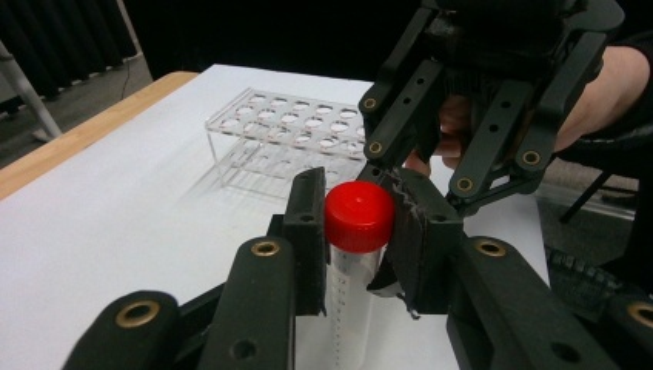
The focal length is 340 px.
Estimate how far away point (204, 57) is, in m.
1.386
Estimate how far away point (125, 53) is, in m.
2.257
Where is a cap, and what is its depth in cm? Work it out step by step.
Position in the image: (359, 204)
Opposite edges: (359, 181), (359, 252)
Size in the image = 252 - 181 = 71 px
True size ≈ 1.9 cm
Distance from the camera = focal length × true size / size in the image = 340 × 1.9 / 71 = 9.1 cm
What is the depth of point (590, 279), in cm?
29.4
